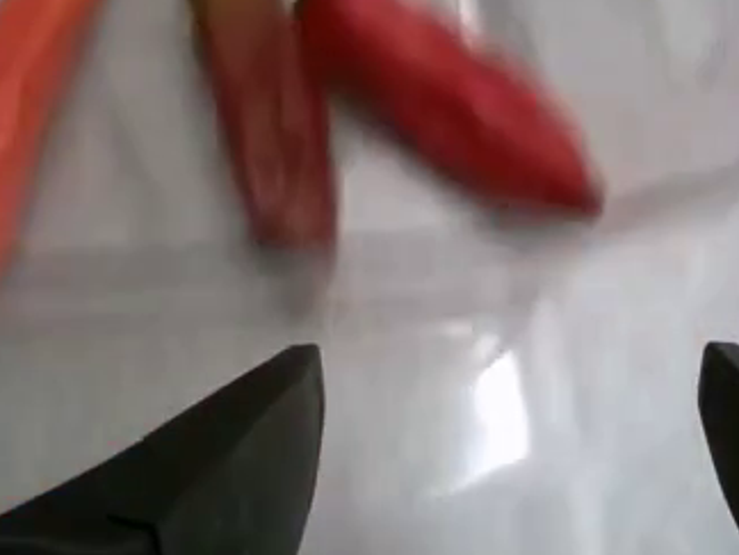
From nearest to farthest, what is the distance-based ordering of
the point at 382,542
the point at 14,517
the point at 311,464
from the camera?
the point at 14,517 < the point at 311,464 < the point at 382,542

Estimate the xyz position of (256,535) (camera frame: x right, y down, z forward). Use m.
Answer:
(-0.012, 0.028, 0.082)

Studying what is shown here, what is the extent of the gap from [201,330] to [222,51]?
98mm

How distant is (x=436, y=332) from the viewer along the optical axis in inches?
10.03

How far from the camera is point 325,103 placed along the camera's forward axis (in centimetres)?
26.4

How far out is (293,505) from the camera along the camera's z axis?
3.67 inches

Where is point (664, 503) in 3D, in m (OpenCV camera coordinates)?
(0.101, 0.077, 0.245)

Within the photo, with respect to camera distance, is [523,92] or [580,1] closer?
[523,92]

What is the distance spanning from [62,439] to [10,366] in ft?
0.093

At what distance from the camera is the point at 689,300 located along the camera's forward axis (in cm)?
26.9

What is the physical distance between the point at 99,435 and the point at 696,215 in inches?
8.98

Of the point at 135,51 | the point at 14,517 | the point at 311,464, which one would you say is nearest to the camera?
the point at 14,517

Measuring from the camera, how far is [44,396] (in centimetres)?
23.7

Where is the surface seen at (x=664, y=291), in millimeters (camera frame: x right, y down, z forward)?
(112, 5, 269)

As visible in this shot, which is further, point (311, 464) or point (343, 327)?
point (343, 327)

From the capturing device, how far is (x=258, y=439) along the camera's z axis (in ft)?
0.264

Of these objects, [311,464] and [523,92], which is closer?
[311,464]

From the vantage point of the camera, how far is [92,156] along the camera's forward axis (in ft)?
0.857

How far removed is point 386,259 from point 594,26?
5.56 inches

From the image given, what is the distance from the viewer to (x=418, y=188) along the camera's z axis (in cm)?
27.1

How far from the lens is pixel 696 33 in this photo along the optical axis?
0.309 m

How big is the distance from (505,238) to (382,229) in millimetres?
46

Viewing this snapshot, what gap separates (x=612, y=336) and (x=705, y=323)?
0.128ft
